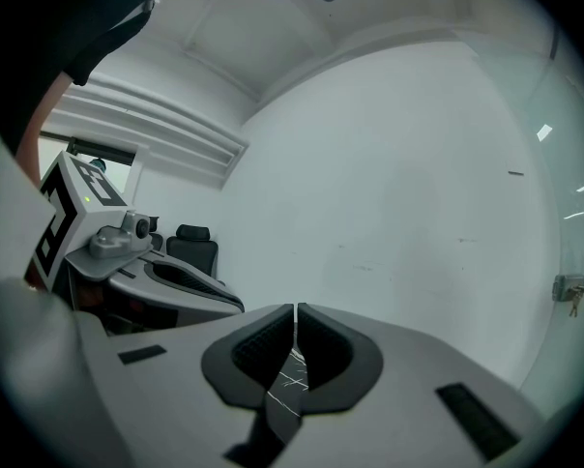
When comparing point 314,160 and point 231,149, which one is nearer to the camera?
point 314,160

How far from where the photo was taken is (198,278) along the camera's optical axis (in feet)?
0.42

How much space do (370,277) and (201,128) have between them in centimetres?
167.5

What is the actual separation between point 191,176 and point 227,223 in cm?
67.1

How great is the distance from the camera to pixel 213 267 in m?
1.38

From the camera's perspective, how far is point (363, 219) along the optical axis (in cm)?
58.0

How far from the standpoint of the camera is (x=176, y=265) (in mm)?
124

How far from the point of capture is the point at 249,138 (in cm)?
131.3

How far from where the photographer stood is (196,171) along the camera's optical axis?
1.34 metres

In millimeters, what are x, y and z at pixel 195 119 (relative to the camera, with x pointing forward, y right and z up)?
(884, -790, 934)

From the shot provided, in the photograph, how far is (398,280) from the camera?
45.9 cm

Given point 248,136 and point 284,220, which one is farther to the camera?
point 248,136

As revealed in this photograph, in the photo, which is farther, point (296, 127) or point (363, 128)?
point (296, 127)

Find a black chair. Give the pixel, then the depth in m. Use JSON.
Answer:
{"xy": [190, 244], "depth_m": 1.265}

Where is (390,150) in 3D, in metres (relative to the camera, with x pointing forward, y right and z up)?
(0.514, 0.428, 0.365)

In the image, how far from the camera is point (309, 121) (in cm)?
82.1

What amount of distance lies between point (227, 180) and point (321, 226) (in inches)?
50.28

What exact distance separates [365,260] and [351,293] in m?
0.15
